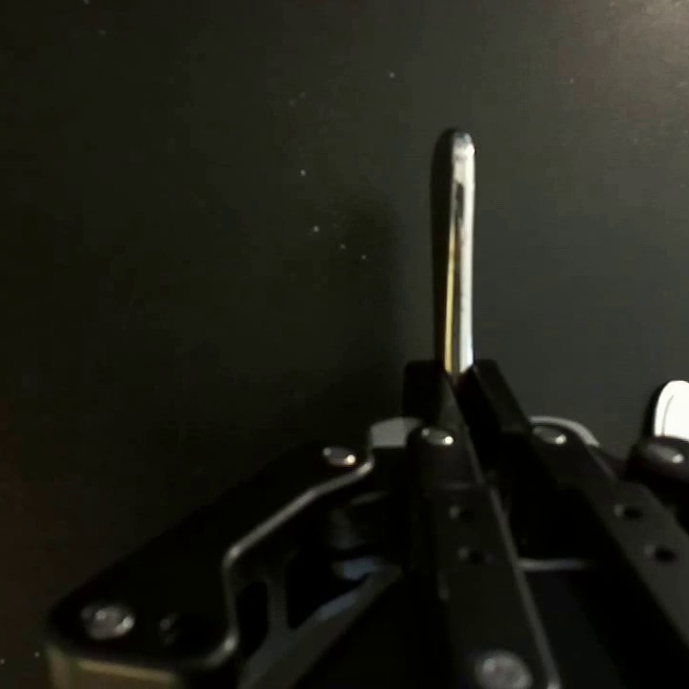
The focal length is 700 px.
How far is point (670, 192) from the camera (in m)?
0.216
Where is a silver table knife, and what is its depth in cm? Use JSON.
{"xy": [461, 250], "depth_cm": 16.9}
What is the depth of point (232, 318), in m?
0.182
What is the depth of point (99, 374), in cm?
17.4
